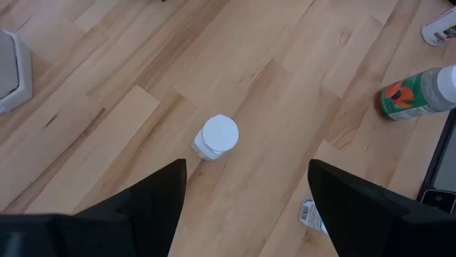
1. In a left-right flipped copy of this picture, which side would the green-and-orange labelled bottle at (420, 96) be on relative to the white bottle at (217, 136), left or right?
Left
2. If the gripper moves right in the camera's view, relative to the green-and-orange labelled bottle at (420, 96) is it heading away from it or toward it?
Toward it
